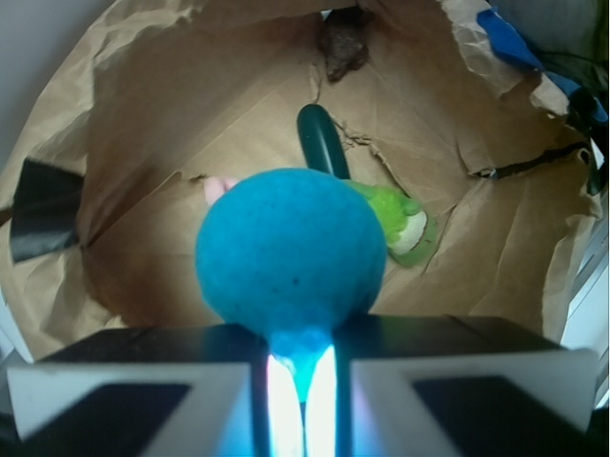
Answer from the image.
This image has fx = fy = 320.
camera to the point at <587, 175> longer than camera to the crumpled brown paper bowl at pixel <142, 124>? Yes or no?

no

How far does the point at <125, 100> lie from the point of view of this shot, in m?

Depth: 0.174 m.

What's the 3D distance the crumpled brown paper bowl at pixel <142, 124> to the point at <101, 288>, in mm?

Best guess: 112 mm.

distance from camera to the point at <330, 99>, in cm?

I'd estimate 22.8 cm.

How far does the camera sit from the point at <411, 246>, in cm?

19.3 cm or so.

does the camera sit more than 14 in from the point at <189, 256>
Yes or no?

no

